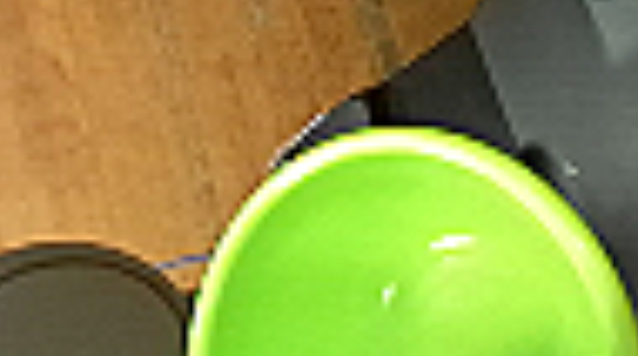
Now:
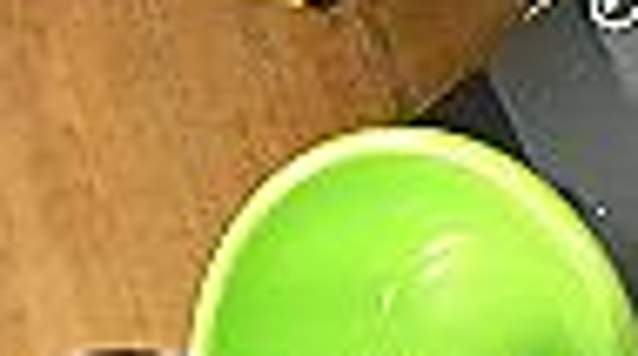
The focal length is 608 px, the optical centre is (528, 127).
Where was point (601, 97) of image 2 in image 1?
[579, 59]
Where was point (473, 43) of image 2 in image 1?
[462, 0]
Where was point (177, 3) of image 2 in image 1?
out of view
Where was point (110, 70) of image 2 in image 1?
[100, 5]
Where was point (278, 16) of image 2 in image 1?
out of view
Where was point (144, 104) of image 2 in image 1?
[132, 40]
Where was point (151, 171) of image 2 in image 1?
[136, 108]
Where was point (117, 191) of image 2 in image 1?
[101, 126]
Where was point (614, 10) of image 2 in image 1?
out of view
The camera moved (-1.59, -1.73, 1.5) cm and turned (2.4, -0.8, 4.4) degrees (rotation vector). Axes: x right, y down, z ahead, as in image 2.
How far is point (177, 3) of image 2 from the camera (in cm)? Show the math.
Match in image 1: out of view, so can't triangulate
Depth ~ 140.4 cm
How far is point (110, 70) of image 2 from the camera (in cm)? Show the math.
Match in image 1: (100, 5)
Lens distortion: small
Corrected for the turn = (100, 5) rotated by (-2.4, 0.8, -4.4) degrees = (108, 65)
Parallax in y = 65 - 70 = -5 px, too small to triangulate
Depth ~ 155.3 cm
